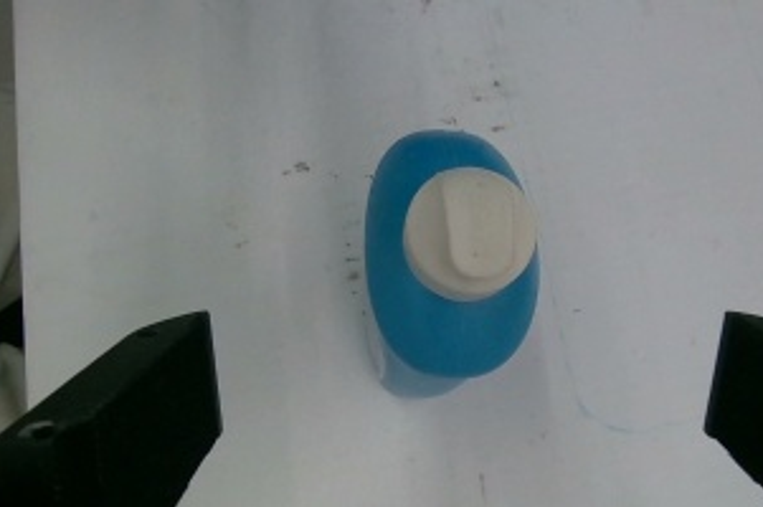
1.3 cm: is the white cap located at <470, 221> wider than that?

Yep

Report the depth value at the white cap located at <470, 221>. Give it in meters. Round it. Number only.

0.13

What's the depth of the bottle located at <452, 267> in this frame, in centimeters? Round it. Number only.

13

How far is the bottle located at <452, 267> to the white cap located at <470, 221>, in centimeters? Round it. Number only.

1

